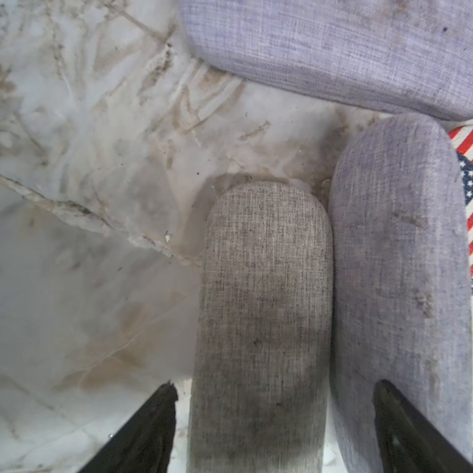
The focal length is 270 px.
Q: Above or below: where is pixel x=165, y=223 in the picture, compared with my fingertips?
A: above
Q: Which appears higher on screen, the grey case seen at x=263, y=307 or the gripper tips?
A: the grey case seen at x=263, y=307
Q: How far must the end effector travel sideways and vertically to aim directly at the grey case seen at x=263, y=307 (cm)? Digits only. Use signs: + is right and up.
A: -0.4, +1.9
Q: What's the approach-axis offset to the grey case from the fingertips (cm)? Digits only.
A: 2.2
